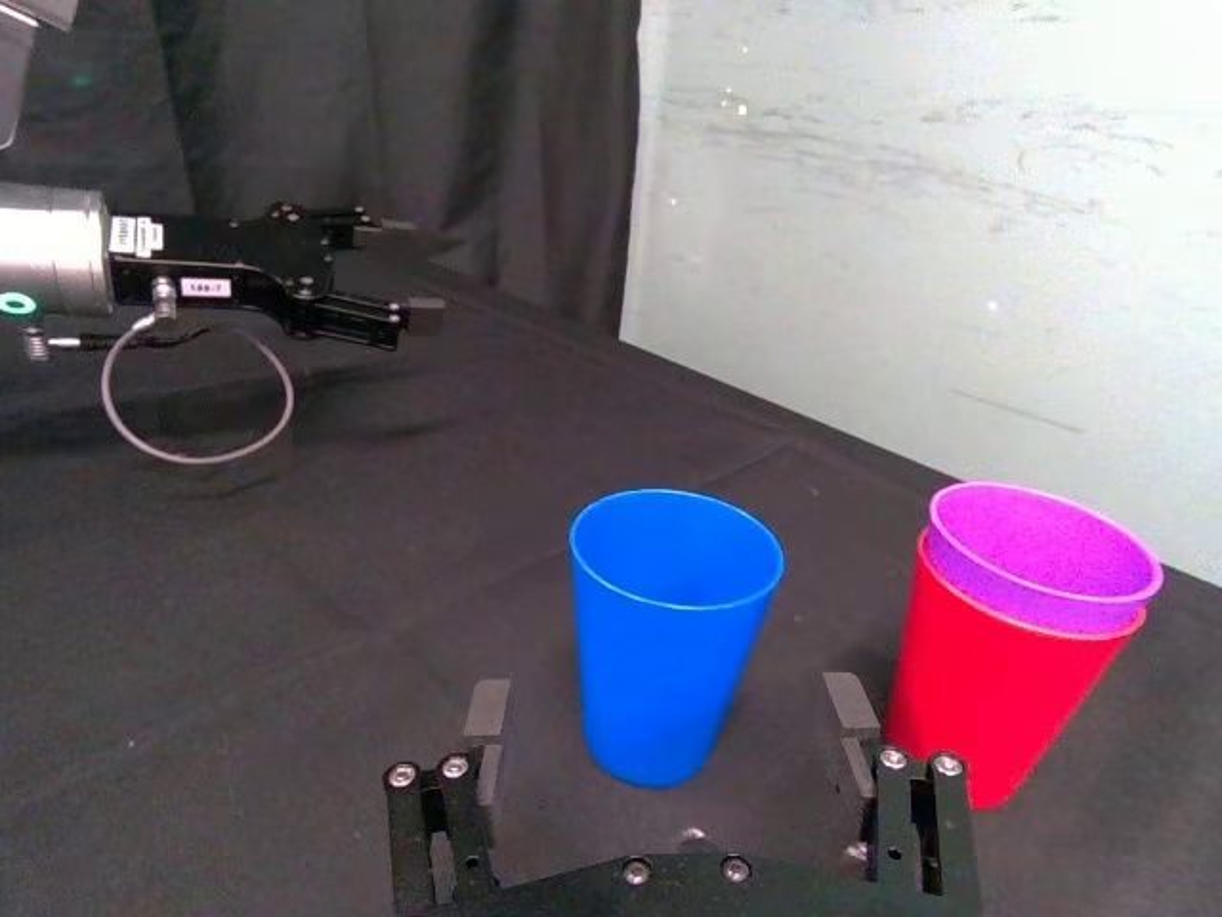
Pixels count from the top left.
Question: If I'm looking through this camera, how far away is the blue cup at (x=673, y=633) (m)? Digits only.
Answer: 0.206

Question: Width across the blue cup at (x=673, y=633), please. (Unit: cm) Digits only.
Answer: 5.5

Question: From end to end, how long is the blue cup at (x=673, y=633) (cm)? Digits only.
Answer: 9.5

